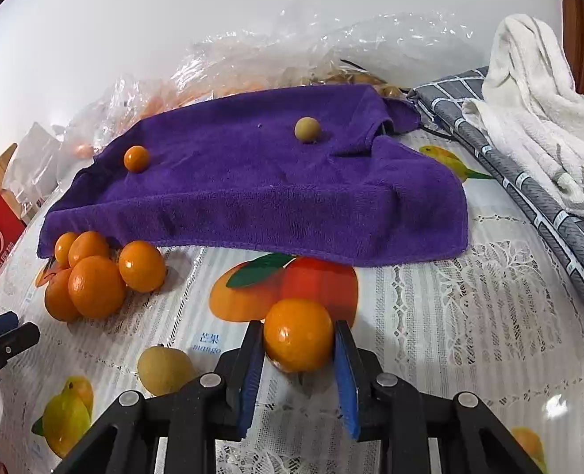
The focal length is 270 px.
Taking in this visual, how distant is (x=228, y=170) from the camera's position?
0.233 m

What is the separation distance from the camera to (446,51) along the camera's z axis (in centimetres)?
23.8

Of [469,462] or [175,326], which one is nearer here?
[469,462]

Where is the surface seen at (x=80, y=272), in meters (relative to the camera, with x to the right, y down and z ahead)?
(-0.133, 0.019, 0.133)

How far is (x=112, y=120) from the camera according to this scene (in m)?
0.359

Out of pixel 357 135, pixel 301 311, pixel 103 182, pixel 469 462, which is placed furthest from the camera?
pixel 103 182

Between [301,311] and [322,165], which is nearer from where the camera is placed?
[301,311]

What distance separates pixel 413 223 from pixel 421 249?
1.5cm

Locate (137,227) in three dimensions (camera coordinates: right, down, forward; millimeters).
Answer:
(-114, -9, 180)

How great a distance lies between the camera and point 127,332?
0.462ft

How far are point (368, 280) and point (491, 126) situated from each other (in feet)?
0.552

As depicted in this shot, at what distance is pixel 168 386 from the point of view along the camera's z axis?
0.323ft

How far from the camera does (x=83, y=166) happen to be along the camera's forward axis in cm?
38.0

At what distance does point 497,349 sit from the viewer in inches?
3.82

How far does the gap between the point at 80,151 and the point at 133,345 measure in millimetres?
475

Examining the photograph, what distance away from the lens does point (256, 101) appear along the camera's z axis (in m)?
0.297

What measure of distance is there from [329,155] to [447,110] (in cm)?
13.0
